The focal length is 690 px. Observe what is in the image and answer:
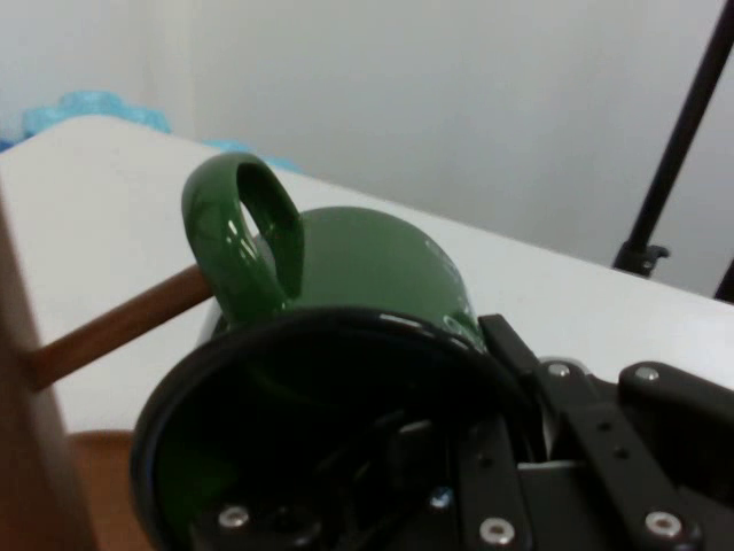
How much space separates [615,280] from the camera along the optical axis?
502 mm

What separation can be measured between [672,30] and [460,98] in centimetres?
25.1

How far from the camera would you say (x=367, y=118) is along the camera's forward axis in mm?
945

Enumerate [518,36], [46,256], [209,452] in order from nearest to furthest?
[209,452] < [46,256] < [518,36]

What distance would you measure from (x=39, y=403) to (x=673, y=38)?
0.794 m

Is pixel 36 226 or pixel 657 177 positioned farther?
pixel 657 177

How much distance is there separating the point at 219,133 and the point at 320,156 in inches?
6.25

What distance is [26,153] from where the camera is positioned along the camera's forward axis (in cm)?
54.4

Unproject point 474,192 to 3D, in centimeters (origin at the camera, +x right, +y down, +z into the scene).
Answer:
(14.8, -11.4, 96.3)

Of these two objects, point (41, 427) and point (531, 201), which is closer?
point (41, 427)

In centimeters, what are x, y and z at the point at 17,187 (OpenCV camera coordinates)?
(-25.2, -6.3, 50.6)

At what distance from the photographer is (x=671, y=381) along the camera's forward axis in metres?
0.142

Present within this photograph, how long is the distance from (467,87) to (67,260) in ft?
1.911

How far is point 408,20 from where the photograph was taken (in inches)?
33.69

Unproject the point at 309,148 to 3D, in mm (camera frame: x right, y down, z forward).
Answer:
(-84, -182, 1002)

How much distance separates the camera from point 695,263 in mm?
916

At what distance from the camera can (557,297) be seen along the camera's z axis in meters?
0.478

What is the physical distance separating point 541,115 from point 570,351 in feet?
1.675

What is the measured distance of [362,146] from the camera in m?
0.974

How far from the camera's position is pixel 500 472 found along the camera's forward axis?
110 mm

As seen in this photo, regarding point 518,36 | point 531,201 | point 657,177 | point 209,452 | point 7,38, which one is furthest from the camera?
point 531,201

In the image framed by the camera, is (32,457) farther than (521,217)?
No

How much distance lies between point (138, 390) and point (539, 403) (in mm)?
278
